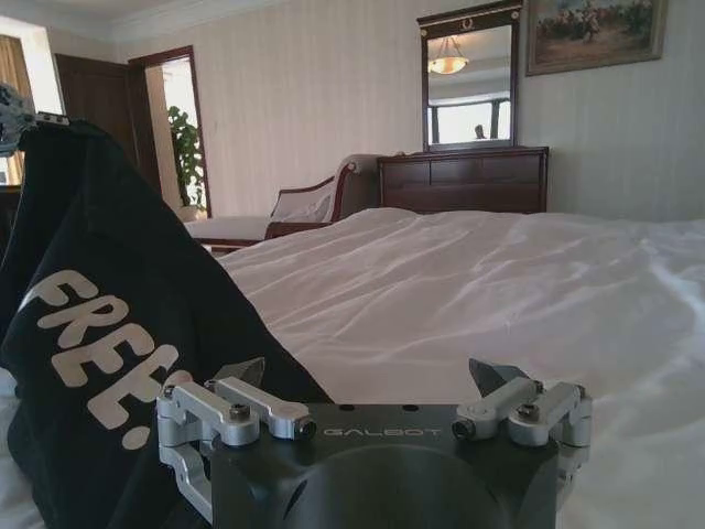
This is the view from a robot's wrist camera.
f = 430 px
I need to know which is nearer the camera, the spot at 320,231 or the spot at 538,32. -> The spot at 320,231.
Under 4 m from the camera, the spot at 518,27? (Y/N) -> Y.
Along the viewing direction, how far away is the spot at 90,67? (in meters) -> About 4.19 m.
What's the camera depth reading for the spot at 304,68? (in meters) -> About 3.72 m.
How far does the camera sit from the spot at 364,54? (in meters) -> About 3.46 m.
Along the viewing direction, how far away is the spot at 194,50? (in meters) -> About 4.17 m.
I'm wondering how far the spot at 364,54 is from the spot at 90,67. (in meters) -> About 2.76 m.
